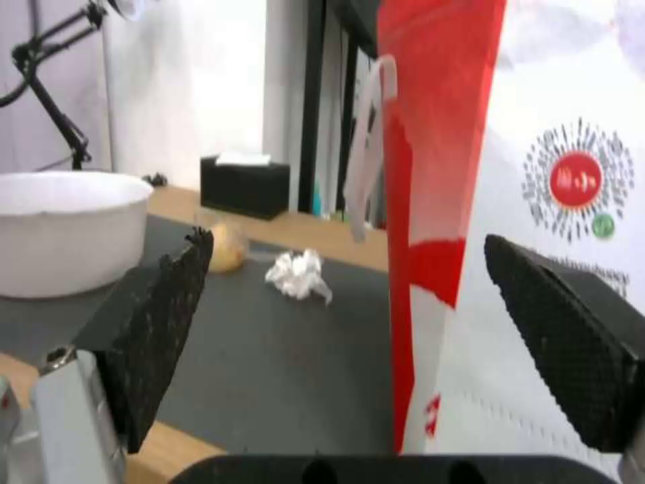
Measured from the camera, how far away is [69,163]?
106.7 centimetres

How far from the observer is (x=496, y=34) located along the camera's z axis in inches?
6.62

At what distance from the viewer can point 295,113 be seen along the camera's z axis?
1.118 meters

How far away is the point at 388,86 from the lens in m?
0.228

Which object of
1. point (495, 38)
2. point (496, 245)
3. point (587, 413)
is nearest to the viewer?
point (587, 413)

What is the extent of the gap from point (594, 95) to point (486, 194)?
5.7cm

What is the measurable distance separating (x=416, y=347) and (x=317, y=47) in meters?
0.879

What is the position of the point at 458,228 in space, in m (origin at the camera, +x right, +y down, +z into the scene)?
(0.078, -0.006, 0.189)

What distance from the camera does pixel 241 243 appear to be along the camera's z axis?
55.8 cm

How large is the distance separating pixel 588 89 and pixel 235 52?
903 mm

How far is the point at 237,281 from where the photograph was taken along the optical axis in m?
0.531

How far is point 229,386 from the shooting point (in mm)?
348

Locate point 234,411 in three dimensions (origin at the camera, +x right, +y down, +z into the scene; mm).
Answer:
(-89, 125, 323)

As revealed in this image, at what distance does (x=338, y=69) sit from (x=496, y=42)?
52.04 inches

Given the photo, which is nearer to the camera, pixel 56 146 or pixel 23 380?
pixel 23 380

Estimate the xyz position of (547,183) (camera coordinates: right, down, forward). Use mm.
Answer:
(115, -23, 167)

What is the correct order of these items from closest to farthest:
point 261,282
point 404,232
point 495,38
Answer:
1. point 495,38
2. point 404,232
3. point 261,282

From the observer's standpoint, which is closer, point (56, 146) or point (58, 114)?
point (58, 114)

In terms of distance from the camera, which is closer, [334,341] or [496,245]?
[496,245]

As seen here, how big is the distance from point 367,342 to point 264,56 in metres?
0.698

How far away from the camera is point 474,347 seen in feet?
0.629

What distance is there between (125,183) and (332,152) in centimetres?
105.6

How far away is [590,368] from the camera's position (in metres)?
0.077
